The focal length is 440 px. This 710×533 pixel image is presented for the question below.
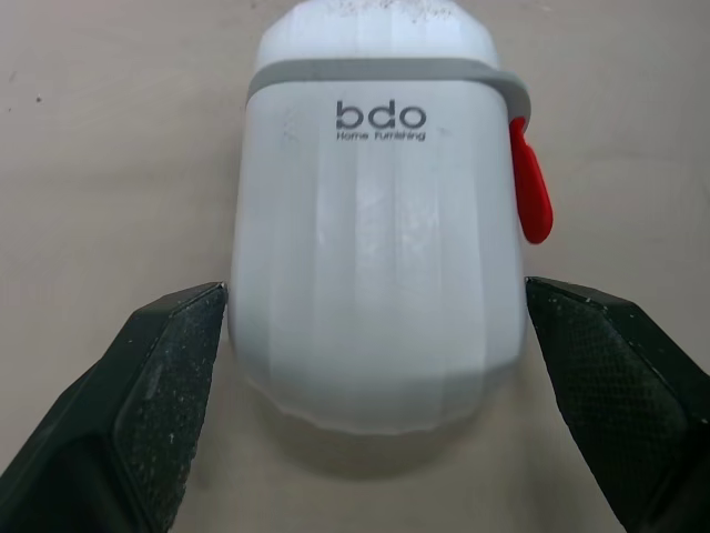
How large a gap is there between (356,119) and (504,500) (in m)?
0.082

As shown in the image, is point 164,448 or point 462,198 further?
point 462,198

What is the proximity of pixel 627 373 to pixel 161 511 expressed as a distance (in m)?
0.073

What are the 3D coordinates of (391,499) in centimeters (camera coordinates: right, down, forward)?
(0.7, 4.8, 8.8)

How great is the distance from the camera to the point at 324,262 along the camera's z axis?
0.082 metres

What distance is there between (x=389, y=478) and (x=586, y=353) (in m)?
0.046

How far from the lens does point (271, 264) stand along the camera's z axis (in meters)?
0.084

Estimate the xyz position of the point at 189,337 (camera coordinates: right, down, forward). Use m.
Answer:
(-0.031, 0.013, 0.081)

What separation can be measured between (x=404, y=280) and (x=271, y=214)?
30mm

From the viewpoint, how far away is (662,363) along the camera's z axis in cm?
6.2

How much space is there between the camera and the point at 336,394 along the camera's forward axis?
77 mm

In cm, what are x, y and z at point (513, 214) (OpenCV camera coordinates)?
(3.3, -1.1, 9.3)

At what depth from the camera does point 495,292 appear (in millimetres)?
82

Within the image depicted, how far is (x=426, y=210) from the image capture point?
86 mm

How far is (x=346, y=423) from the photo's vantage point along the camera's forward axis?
0.079m

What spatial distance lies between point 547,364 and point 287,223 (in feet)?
0.201

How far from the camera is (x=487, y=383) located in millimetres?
78

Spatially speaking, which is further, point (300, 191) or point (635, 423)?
point (300, 191)

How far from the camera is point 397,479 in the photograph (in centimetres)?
9.0

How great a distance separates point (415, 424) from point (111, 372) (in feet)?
0.166
